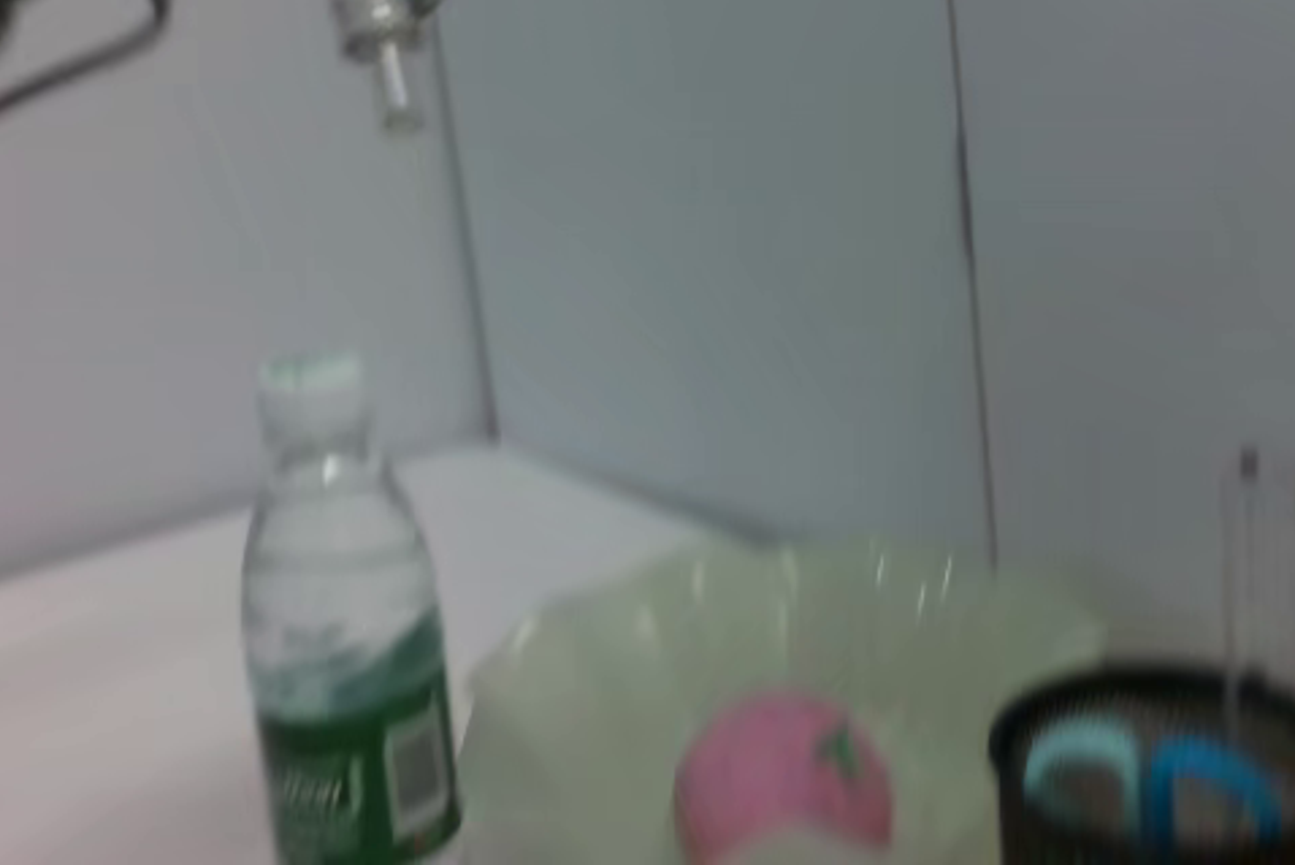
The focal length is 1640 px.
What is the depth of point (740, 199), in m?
0.76
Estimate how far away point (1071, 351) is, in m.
0.62
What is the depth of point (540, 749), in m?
0.55
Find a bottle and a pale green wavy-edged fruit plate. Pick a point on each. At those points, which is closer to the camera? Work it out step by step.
Bottle: at (340, 606), depth ≈ 48.4 cm
Pale green wavy-edged fruit plate: at (919, 641), depth ≈ 60.4 cm
Comparison: 48.4 < 60.4
Closer: bottle
